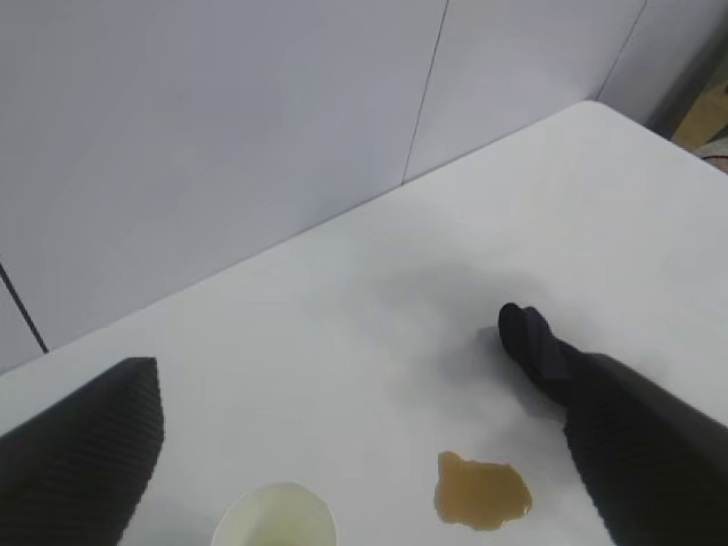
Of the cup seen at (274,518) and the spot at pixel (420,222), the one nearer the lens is the cup seen at (274,518).
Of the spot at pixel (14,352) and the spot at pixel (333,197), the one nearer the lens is the spot at pixel (14,352).
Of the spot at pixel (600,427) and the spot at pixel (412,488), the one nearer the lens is the spot at pixel (600,427).
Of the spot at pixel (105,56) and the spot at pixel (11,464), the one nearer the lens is the spot at pixel (11,464).
